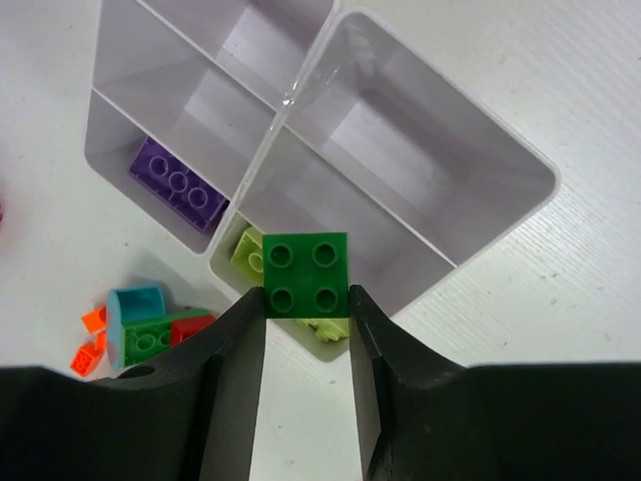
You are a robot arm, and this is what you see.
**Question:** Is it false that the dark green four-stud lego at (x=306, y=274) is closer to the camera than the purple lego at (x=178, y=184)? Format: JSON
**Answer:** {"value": "no"}

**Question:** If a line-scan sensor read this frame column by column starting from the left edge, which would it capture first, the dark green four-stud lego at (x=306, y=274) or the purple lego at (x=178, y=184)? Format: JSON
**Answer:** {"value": "the purple lego"}

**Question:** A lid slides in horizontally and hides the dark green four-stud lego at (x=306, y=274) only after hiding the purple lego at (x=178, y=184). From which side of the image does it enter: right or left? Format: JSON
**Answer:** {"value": "left"}

